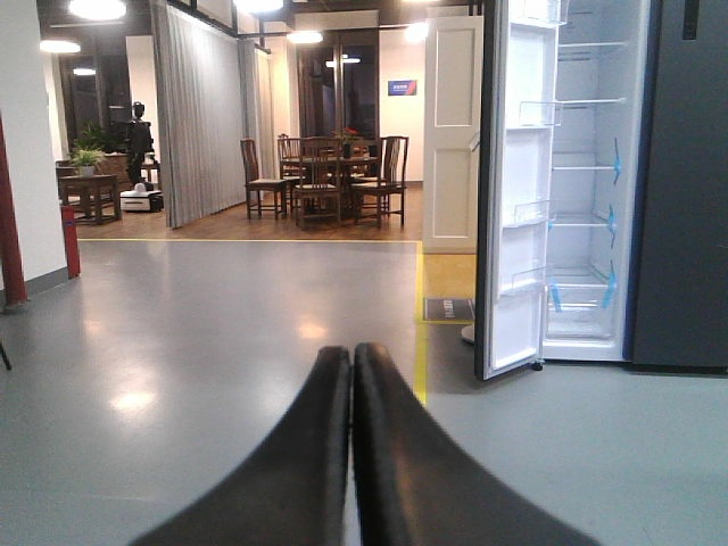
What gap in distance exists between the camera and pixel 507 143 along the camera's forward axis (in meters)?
2.082

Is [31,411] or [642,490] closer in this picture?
[642,490]

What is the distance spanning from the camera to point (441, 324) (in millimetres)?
3013

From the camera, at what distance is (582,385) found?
226.4 cm

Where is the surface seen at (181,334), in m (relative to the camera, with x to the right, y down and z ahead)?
(-0.895, 0.475, 2.986)

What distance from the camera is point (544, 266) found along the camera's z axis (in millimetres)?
2302

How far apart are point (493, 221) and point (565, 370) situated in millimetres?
786

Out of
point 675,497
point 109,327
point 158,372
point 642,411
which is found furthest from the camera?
point 109,327

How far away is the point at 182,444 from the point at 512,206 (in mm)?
1459

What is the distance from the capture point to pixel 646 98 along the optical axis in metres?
2.222

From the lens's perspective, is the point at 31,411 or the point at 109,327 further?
the point at 109,327

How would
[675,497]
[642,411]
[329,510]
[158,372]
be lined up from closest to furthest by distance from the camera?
[329,510] < [675,497] < [642,411] < [158,372]

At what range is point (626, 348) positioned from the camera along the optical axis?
241.6 centimetres

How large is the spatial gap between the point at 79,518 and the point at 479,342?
1462 mm

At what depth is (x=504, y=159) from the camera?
2.064 m

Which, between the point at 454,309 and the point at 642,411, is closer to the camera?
the point at 642,411

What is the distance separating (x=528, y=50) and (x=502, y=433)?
1.368 m

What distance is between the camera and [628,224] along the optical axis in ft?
7.692

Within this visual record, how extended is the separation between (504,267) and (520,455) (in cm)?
70.4

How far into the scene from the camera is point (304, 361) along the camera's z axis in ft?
8.453

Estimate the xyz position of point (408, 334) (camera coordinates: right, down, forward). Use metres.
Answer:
(0.296, 0.458, 2.868)

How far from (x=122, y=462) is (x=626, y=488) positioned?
1.520 metres

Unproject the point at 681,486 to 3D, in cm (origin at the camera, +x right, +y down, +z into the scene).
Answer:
(94.0, 68.6, 160.7)
